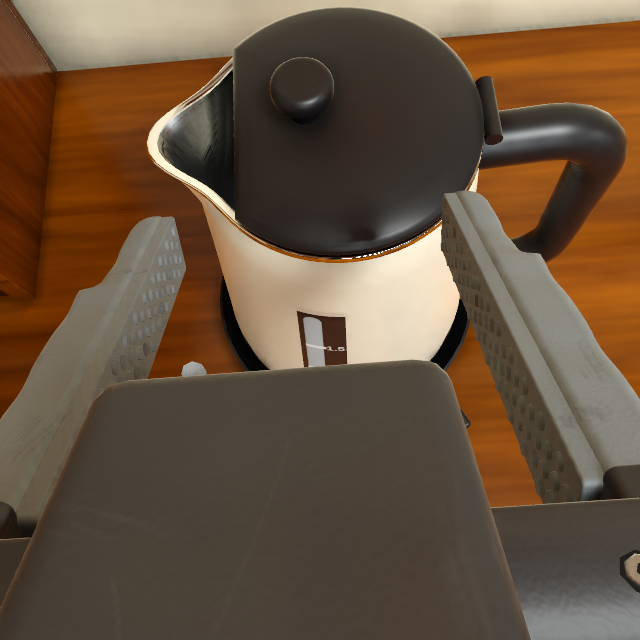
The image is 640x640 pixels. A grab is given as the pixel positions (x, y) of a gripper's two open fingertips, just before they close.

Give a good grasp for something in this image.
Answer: [[245, 114], [362, 99]]

